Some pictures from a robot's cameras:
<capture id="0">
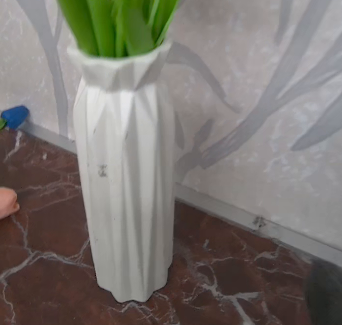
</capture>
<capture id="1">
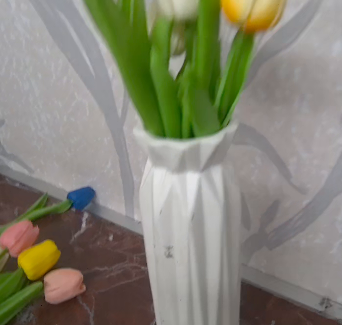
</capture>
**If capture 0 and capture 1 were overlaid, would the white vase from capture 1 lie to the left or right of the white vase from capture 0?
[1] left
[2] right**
[2] right

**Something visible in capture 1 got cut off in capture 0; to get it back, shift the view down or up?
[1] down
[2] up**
[2] up

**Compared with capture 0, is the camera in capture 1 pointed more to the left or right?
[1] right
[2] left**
[2] left

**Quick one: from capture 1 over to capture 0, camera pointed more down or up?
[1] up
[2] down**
[2] down

